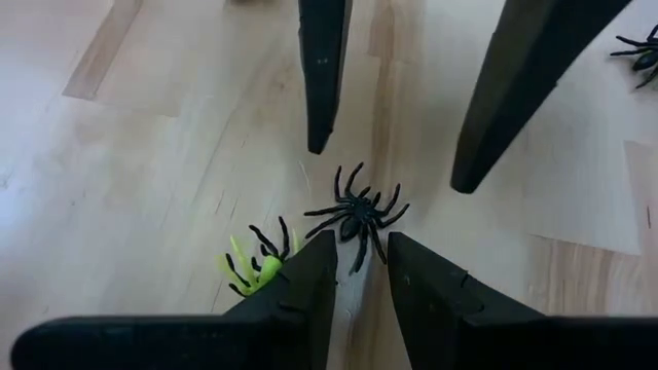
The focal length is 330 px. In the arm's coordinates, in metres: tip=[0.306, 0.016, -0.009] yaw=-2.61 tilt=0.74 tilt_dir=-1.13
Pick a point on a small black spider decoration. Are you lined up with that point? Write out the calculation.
Small black spider decoration: pixel (358, 214)
Where the gripper would land if lowered straight down: (362, 246)
Gap right in the picture ≈ -0.001 m
Gap up in the picture ≈ 0.011 m
Picture right, in the arm's axes = (cos(yaw), sin(yaw)) = (cos(-2.61), sin(-2.61)) = (-0.862, -0.507)
Picture up, in the arm's axes = (-sin(yaw), cos(yaw)) = (0.507, -0.862)
Move = gap right × picture right + gap up × picture up = -0.001 × (-0.862, -0.507) + 0.011 × (0.507, -0.862) = (0.006, -0.009) m
New position = tip + move = (0.306, 0.016) + (0.006, -0.009) = (0.312, 0.007) m
Length of the move = √(0.006² + (-0.009)²) = 0.011 m
Lined up (within 0.02 m)? 0.011 < 0.02, so yes
